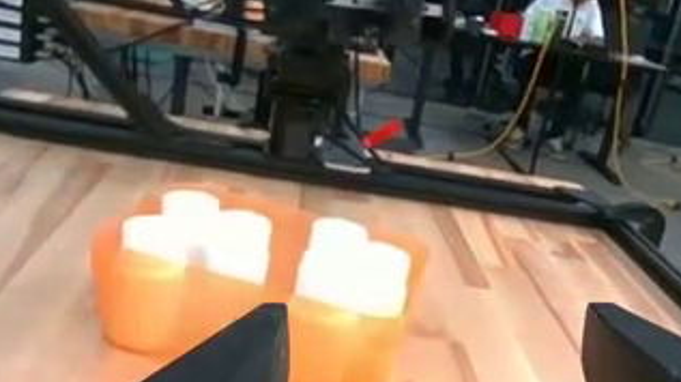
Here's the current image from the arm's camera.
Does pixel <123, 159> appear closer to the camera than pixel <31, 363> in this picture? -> No.
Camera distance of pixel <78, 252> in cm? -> 51.8 centimetres.
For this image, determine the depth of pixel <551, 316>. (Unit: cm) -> 55.0 centimetres.
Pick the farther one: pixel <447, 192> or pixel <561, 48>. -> Pixel <561, 48>.
